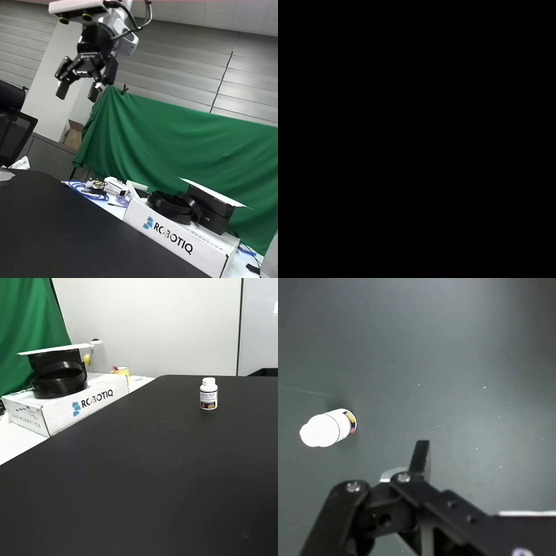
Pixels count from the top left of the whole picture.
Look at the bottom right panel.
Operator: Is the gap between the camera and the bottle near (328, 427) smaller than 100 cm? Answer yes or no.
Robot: Yes
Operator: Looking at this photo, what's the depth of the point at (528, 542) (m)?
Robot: Maybe 0.071 m.
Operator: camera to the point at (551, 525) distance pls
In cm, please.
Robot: It's roughly 8.7 cm from the lens.
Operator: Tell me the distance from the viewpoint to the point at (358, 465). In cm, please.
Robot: The depth is 59.9 cm.
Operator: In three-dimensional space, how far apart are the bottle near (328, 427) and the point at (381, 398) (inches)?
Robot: Around 4.3 in, point to point.
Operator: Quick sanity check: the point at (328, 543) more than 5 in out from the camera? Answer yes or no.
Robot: No
